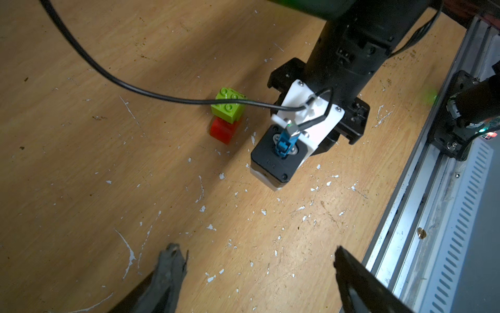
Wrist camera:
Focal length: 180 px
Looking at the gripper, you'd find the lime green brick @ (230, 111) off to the left in this shot.
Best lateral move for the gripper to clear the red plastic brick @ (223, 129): right.
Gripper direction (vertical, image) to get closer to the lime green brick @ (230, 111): up.
